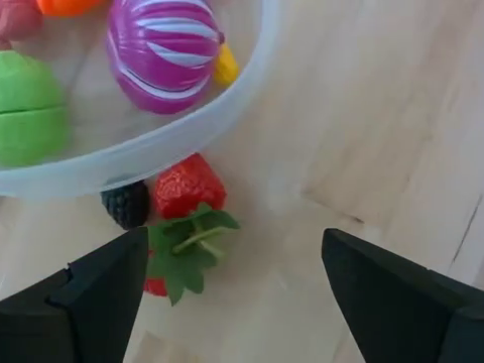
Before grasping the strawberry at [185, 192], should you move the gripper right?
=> No.
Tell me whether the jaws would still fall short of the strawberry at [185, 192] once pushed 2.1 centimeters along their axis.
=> Yes.
